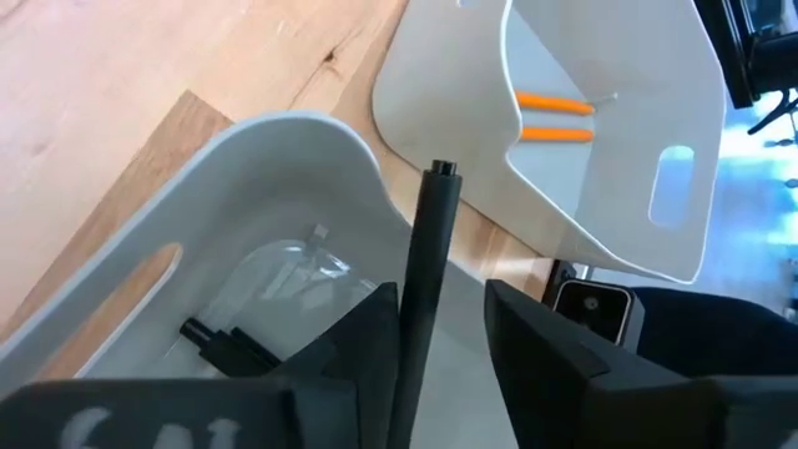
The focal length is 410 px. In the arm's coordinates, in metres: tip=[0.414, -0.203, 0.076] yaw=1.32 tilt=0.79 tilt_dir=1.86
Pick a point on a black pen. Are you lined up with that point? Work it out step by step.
Black pen: at (424, 281)
Going straight down, the gripper lands at: (304, 279)
Offset right in the image ~ -0.010 m, ignoring height (the point only appears right of the landing spot because of the viewpoint)
Offset up in the image ~ 0.006 m
Image right, in the arm's axes = (cos(yaw), sin(yaw)) = (cos(1.32), sin(1.32)) = (0.248, 0.969)
Image up, in the arm's axes = (-sin(yaw), cos(yaw)) = (-0.969, 0.248)
Move = offset right * image right + offset up * image up = -0.010 * (0.248, 0.969) + 0.006 * (-0.969, 0.248) = (-0.008, -0.008) m
Goal = tip + move = (0.414, -0.203) + (-0.008, -0.008) = (0.406, -0.211) m
Distance to move = sqrt((-0.008)**2 + (-0.008)**2) = 0.011 m
Lined up (within 0.02 m)? 0.011 < 0.02, so yes
